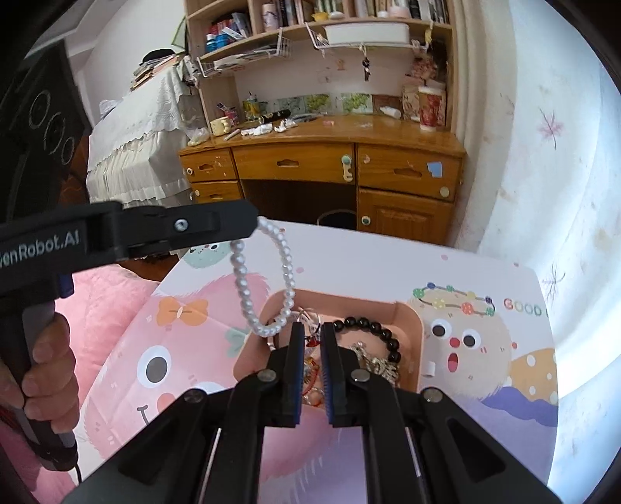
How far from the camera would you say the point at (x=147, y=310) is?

About 33.6 cm.

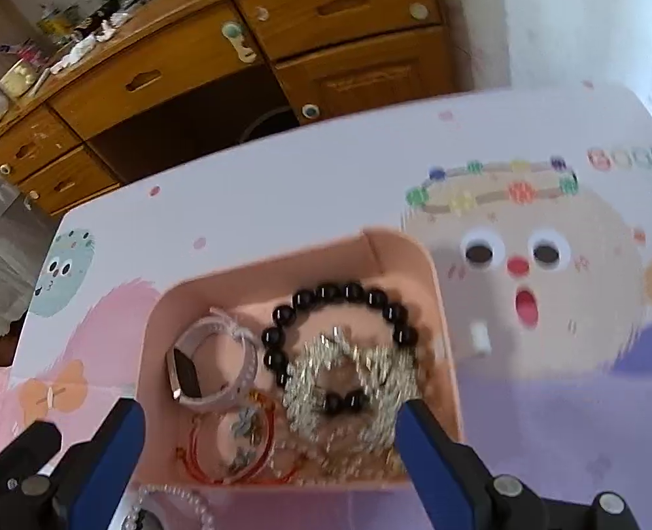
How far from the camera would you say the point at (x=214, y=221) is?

About 33.0 cm.

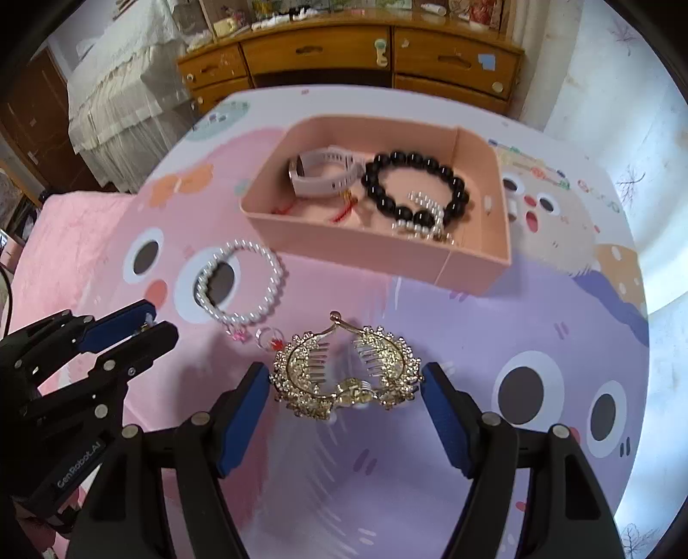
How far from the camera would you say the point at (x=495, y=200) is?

About 15.5 cm.

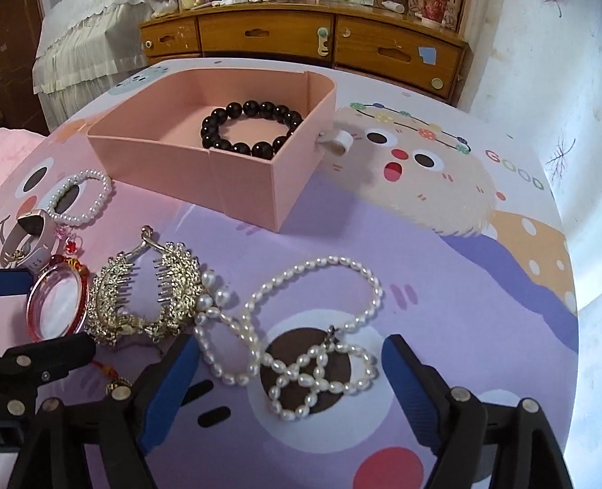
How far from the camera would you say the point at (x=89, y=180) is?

About 18.9 cm.

